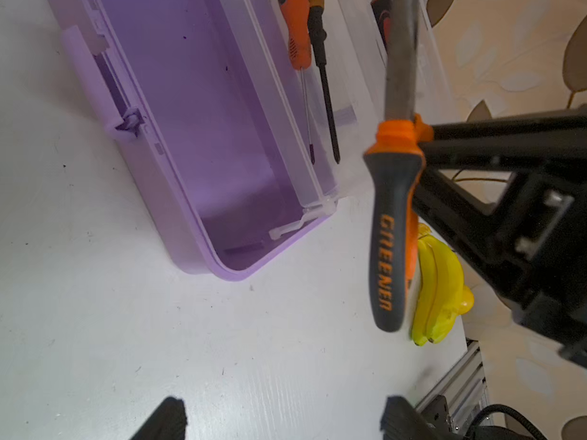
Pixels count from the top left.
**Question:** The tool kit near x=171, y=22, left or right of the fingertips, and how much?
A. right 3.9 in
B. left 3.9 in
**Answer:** B. left 3.9 in

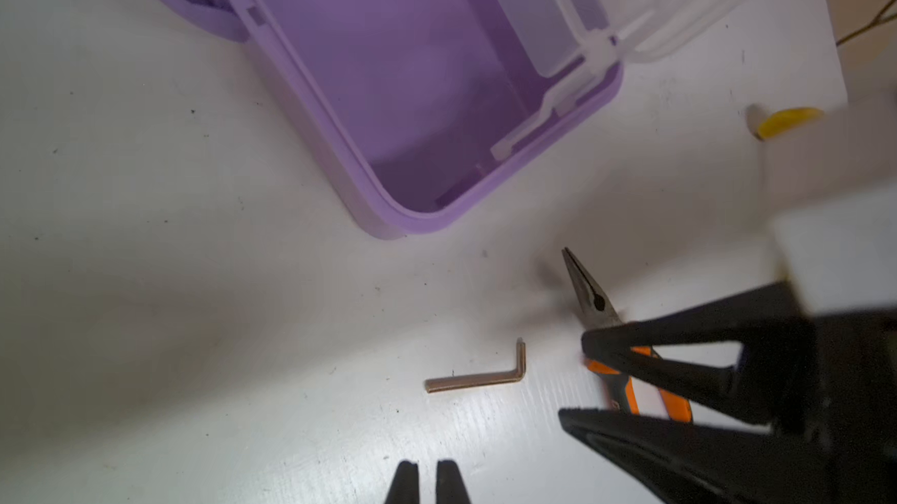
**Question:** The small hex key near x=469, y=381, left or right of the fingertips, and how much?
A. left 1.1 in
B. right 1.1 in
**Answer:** B. right 1.1 in

